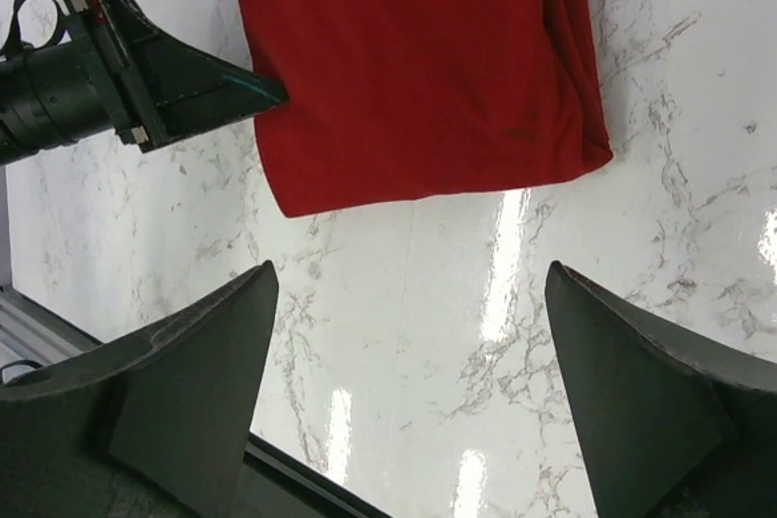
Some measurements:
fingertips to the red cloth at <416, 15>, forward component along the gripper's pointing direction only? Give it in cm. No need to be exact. ~18 cm.
